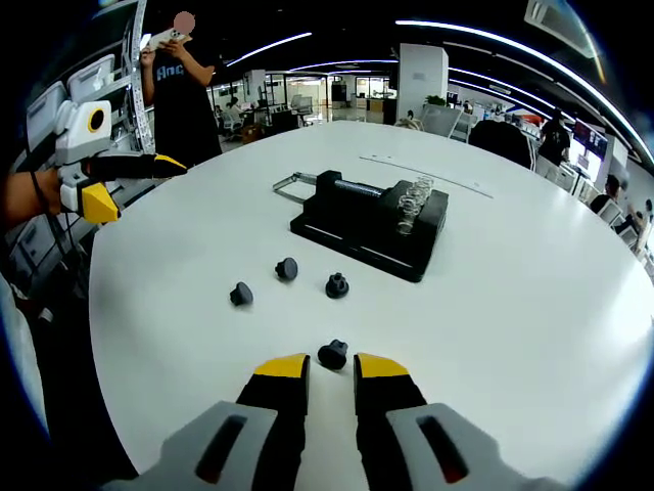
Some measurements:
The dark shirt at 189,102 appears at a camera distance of 26.7 in.
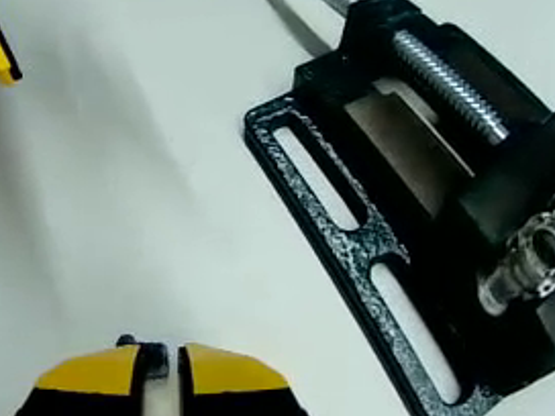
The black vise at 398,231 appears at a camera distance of 6.0 in.
